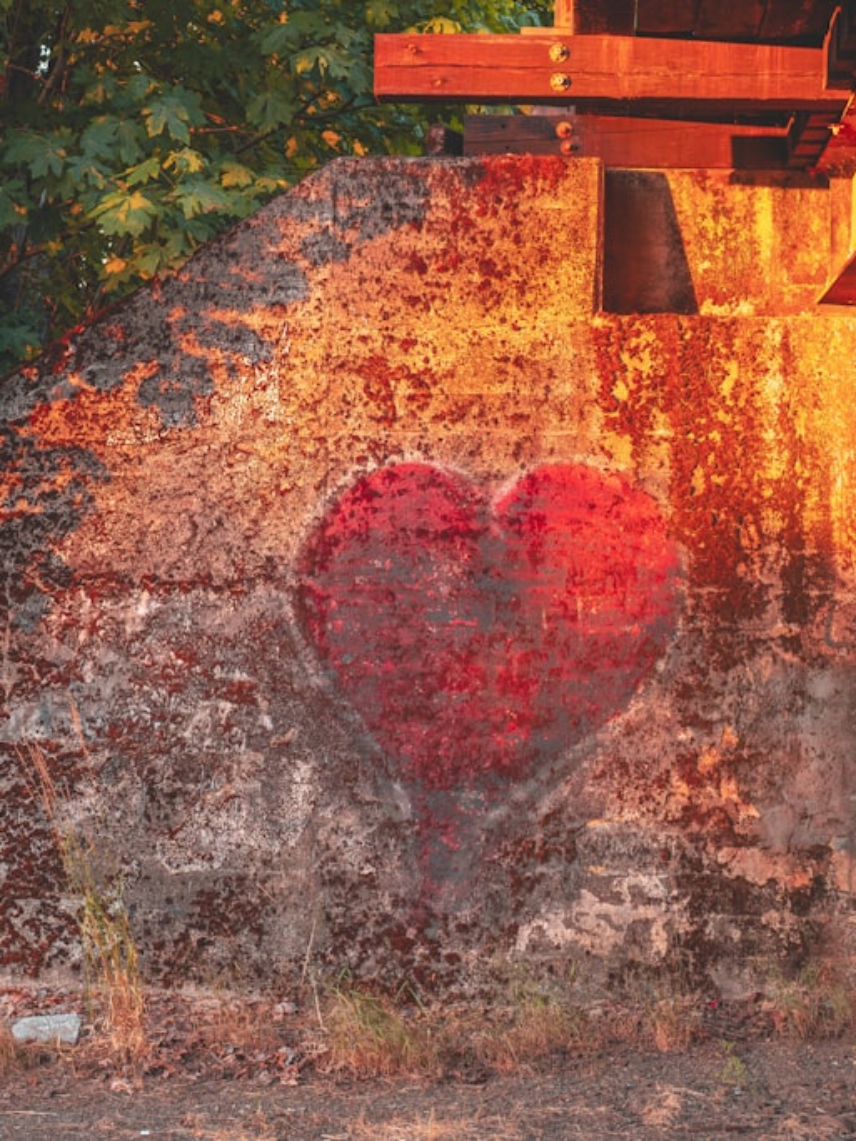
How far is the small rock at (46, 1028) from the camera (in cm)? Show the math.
Endpoints: (10, 1027), (80, 1028)
True span ≈ 23.1 cm
Apparent span = √((80 − 10)² + (1028 − 1027)²) = 70 px
Focal length ≈ 1440 px
Distance from the camera = focal length × true span ÷ apparent span = 1440 × 23.1 ÷ 70 = 475.2 cm
